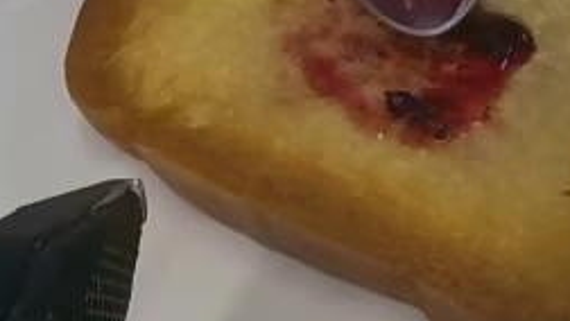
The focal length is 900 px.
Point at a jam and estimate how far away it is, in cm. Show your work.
Pixel: (410, 89)
Opposite edges: (290, 56), (508, 84)
Size in pixels = √((508 − 290)² + (84 − 56)²) = 220 px
Actual size ≈ 4.2 cm
Distance from the camera = focal length × actual size / size in pixels = 900 × 4.2 / 220 = 17.2 cm
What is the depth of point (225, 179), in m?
0.158
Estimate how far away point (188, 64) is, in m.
0.176
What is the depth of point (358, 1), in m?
0.180
